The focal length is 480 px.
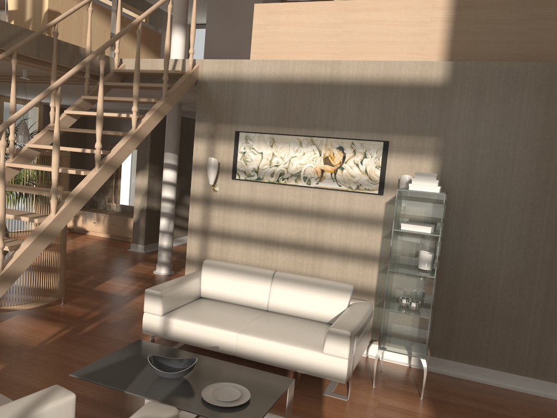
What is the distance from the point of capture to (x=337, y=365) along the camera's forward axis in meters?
3.47

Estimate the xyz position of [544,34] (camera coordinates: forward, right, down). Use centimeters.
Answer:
(401, 221, -145)

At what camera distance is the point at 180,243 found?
914cm

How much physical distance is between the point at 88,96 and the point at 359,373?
3.62 meters

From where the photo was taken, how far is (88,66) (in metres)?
4.82

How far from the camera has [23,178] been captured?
6.24 meters

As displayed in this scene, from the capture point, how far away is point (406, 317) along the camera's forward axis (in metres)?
4.10

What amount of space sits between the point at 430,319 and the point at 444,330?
68 cm

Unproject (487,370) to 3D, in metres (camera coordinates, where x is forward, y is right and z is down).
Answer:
(4.14, 1.80, 1.39)

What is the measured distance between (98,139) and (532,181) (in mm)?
3502

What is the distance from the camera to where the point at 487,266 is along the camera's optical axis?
4.10m

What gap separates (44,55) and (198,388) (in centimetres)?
338

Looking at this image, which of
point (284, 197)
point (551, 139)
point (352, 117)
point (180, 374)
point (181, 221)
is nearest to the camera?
point (180, 374)

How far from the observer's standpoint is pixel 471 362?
4.19m

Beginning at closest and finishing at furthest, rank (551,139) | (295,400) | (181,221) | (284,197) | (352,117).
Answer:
(295,400) < (551,139) < (352,117) < (284,197) < (181,221)

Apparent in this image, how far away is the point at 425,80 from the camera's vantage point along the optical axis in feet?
13.7

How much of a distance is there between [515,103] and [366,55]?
4.55 ft

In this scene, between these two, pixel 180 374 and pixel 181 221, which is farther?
pixel 181 221

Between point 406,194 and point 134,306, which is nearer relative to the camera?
point 406,194

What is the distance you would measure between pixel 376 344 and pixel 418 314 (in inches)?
34.2

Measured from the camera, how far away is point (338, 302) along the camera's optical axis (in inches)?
161

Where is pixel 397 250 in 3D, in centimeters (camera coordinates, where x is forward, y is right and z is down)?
(409, 101, 35)

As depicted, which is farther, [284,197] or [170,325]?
[284,197]
